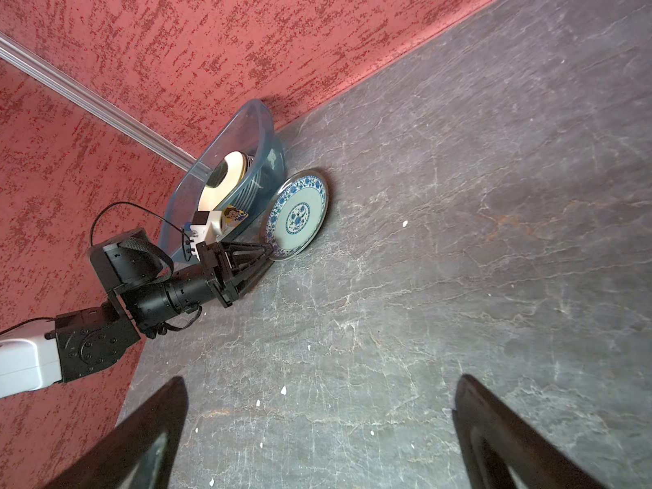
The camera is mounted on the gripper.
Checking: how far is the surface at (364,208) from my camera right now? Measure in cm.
~37cm
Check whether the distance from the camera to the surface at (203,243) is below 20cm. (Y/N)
N
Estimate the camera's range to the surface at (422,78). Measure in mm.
~388mm
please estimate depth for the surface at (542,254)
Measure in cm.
~23cm
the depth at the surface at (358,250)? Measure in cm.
~35cm
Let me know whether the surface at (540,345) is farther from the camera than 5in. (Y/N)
Y
